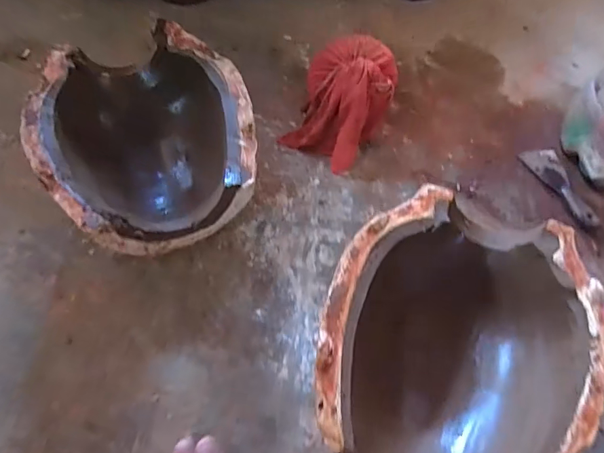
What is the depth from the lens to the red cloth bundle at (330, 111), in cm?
76.2
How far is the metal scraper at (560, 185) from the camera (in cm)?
74.6
